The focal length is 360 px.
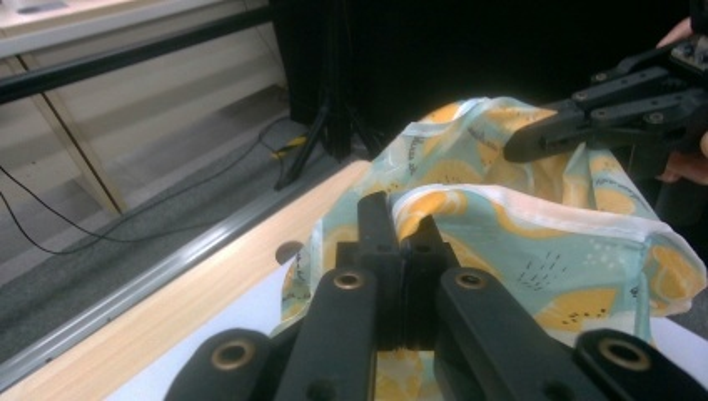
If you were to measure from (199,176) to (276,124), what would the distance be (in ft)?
1.731

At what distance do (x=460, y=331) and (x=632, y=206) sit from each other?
151mm

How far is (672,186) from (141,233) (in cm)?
157.6

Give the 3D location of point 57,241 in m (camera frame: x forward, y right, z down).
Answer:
(1.355, -1.115, 0.157)

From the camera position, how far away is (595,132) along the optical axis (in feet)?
0.608

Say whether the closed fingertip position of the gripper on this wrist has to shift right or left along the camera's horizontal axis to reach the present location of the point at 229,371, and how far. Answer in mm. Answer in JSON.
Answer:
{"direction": "left", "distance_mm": 29}

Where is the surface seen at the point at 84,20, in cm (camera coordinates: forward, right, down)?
(108.0, -80.8, -53.9)

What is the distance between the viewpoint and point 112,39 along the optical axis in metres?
1.150

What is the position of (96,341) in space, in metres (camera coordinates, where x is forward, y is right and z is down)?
(0.451, -0.323, 0.178)

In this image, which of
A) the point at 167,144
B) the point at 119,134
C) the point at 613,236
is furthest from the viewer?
the point at 167,144

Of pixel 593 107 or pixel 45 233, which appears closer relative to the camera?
pixel 593 107

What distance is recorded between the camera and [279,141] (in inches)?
73.48

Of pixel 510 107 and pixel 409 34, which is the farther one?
pixel 409 34

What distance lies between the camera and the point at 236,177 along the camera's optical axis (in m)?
1.666

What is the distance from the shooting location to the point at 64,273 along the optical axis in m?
1.265

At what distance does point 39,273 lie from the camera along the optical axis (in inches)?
49.85

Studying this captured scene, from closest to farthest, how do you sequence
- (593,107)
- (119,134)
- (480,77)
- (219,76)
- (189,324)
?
(593,107) < (189,324) < (480,77) < (119,134) < (219,76)

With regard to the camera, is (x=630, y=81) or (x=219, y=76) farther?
(x=219, y=76)

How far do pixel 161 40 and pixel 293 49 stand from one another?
532mm

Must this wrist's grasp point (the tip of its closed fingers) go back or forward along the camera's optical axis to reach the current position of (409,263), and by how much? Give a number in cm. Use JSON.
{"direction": "back", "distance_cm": 3.0}

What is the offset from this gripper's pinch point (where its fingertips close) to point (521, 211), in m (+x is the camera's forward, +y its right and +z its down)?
(0.003, 0.043, -0.003)

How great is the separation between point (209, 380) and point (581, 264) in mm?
120

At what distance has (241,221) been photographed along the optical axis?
1.476m

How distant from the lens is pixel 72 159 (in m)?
1.262

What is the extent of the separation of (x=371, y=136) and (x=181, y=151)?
3.163ft

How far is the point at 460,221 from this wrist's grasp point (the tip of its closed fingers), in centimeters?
2.5

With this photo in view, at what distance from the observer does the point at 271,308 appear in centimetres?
46.5
